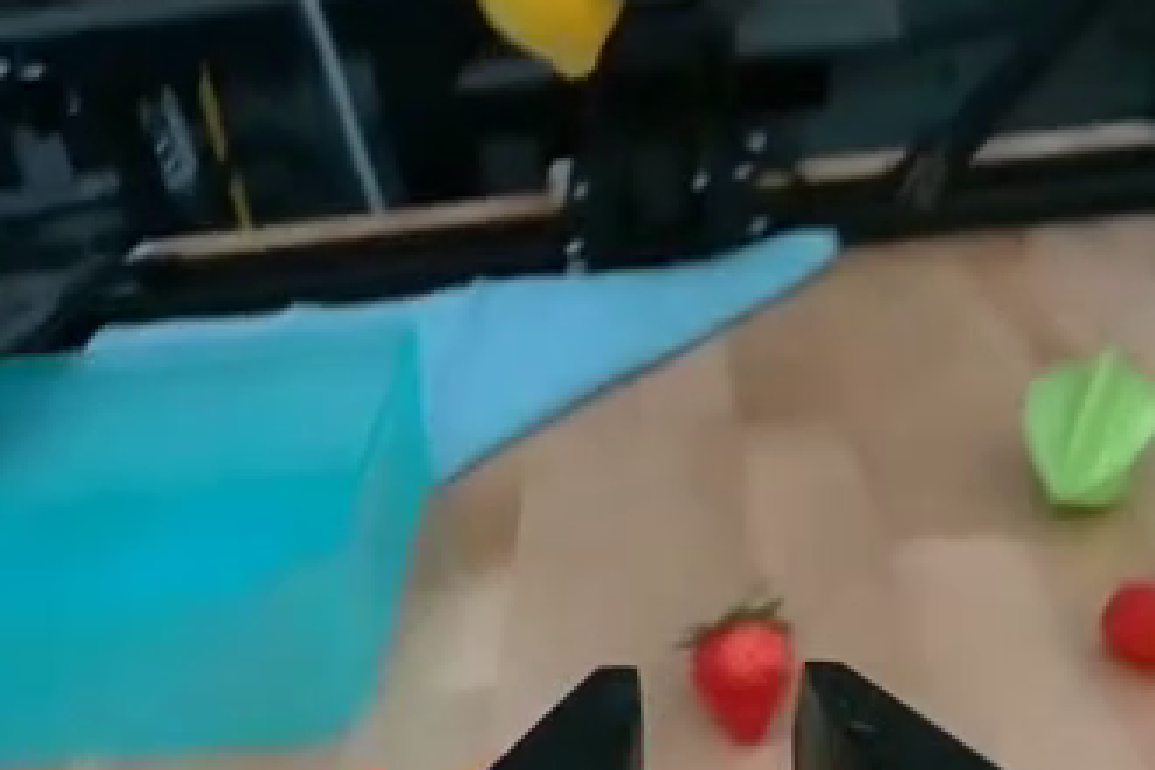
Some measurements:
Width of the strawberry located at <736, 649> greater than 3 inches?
nope
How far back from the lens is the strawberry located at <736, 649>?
approx. 13 inches
